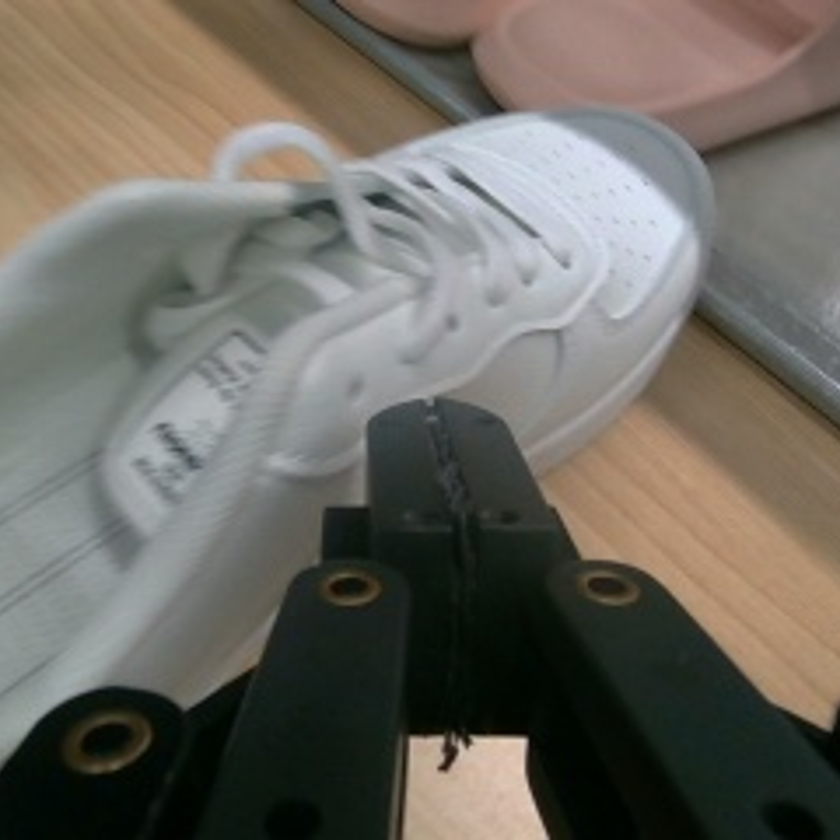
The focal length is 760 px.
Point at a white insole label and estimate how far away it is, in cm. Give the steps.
Position in the image: (169, 446)
Opposite edges: (123, 507), (256, 340)
Span in pixels = √((256 − 123)² + (507 − 340)²) = 213 px
True span ≈ 5.0 cm
Depth = focal length × true span / span in pixels = 760 × 5.0 / 213 = 17.8 cm
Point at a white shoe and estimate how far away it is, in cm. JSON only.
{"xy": [8, 533], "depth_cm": 18.2}
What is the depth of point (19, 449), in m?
0.186
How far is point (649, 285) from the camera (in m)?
0.194
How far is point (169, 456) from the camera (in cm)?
17.8
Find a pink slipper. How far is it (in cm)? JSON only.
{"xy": [726, 64], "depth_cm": 28.6}
